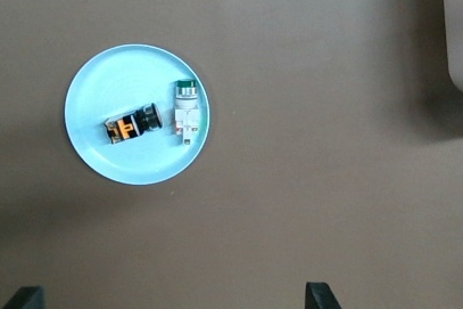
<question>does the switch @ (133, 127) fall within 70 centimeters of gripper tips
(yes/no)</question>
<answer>yes</answer>
